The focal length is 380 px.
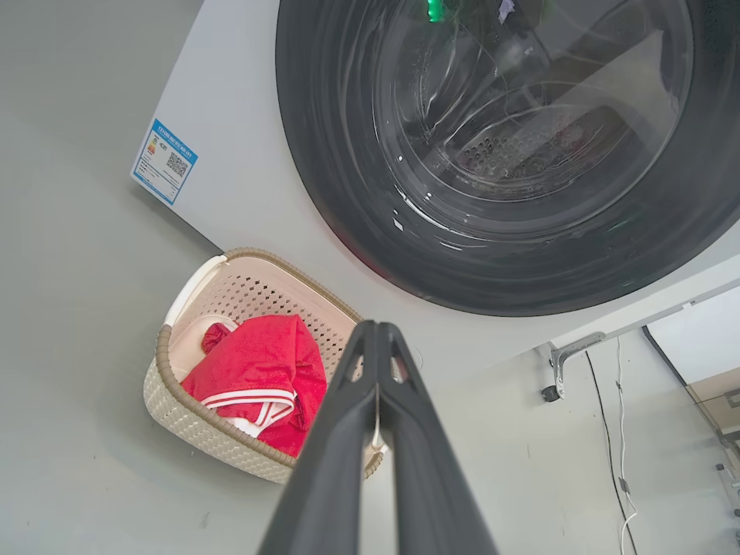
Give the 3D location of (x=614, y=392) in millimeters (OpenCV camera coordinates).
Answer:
(1105, 523, 1655)

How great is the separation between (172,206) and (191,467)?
1.127 feet

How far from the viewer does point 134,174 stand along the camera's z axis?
53.2 cm

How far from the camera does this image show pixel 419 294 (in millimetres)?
462

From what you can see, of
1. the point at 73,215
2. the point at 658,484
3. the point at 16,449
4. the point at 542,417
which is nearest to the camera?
the point at 16,449

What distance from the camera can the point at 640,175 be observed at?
36.3 cm

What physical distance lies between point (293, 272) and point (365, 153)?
0.585 feet

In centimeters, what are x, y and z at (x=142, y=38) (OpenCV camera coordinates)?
(-42.8, -45.0, 69.9)

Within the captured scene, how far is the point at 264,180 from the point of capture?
0.476m

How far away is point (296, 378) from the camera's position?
1.570ft

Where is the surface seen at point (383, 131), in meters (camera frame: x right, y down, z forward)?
(0.016, -0.163, 0.420)

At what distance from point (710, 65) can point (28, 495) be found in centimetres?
69.1

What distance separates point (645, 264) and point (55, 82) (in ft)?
2.631

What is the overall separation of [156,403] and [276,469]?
12.8 cm

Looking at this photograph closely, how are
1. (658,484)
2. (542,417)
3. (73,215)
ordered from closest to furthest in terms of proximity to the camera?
(73,215)
(542,417)
(658,484)

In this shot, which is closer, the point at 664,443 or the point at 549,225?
the point at 549,225

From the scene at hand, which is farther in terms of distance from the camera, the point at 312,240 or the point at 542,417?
the point at 542,417

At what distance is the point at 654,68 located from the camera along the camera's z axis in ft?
1.049

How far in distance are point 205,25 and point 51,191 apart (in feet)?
0.927

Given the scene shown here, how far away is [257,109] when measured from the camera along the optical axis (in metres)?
0.422

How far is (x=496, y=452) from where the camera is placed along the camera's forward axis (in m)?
0.827

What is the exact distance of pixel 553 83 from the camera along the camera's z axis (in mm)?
362

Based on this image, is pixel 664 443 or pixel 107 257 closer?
pixel 107 257
